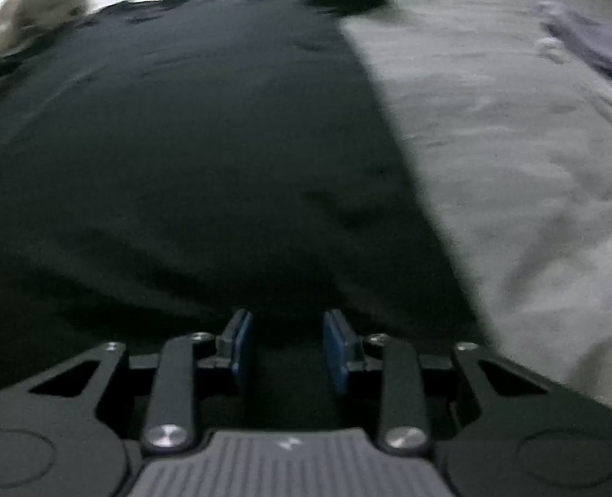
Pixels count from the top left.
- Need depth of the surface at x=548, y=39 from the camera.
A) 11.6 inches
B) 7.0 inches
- A
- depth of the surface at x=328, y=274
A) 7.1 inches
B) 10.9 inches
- A
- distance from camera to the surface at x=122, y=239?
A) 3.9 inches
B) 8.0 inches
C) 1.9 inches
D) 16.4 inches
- B
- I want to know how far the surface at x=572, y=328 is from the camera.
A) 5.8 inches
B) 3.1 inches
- A
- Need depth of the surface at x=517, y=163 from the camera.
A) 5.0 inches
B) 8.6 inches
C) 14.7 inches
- B
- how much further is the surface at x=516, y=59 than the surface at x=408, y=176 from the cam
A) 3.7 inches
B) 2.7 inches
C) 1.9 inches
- A
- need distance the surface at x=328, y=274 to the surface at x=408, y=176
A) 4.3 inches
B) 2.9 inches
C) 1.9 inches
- B
